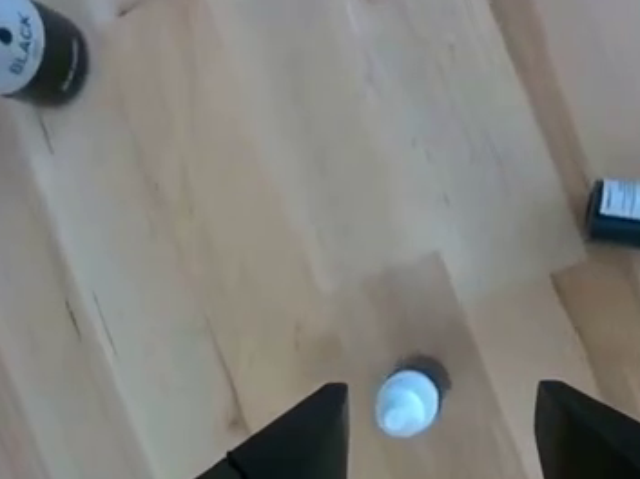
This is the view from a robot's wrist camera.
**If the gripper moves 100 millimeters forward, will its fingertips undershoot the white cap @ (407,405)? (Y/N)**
N.

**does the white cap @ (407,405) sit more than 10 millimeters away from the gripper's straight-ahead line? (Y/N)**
Y.

